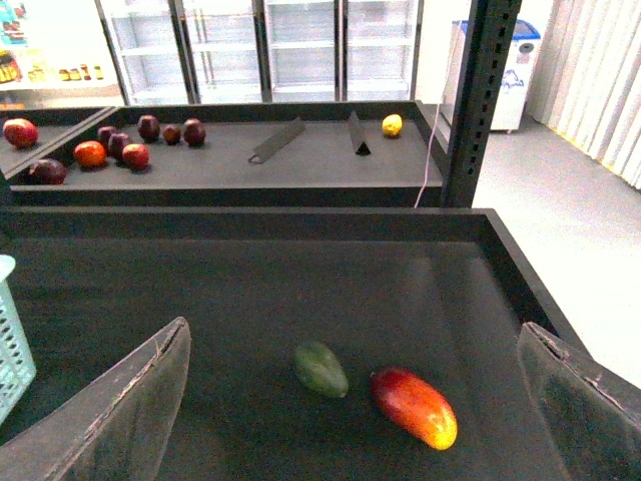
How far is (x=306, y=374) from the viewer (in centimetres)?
53.5

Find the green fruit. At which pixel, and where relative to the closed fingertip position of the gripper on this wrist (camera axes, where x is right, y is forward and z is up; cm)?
[321, 370], offset (-0.7, 42.9, -14.3)

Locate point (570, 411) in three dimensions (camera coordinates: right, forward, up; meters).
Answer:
(0.051, 0.081, -0.034)

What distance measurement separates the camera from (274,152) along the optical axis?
126.7 centimetres

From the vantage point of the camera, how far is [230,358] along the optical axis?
594 millimetres

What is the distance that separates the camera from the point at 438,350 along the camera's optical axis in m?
0.603

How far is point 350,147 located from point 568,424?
4.116ft

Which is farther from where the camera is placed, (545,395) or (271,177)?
(271,177)

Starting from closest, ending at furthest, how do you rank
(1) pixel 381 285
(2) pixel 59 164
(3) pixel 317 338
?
(3) pixel 317 338, (1) pixel 381 285, (2) pixel 59 164

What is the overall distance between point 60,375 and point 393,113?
1.332 meters

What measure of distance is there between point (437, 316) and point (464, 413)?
0.613 ft

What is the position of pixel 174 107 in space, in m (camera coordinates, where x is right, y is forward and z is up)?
(-0.556, 1.512, 0.525)

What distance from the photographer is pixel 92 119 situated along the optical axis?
136.7 centimetres

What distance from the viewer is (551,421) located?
0.087 metres

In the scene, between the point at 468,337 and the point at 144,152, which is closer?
the point at 468,337

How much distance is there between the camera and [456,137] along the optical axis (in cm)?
79.0

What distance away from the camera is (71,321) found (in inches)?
26.25

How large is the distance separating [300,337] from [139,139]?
1.111 metres
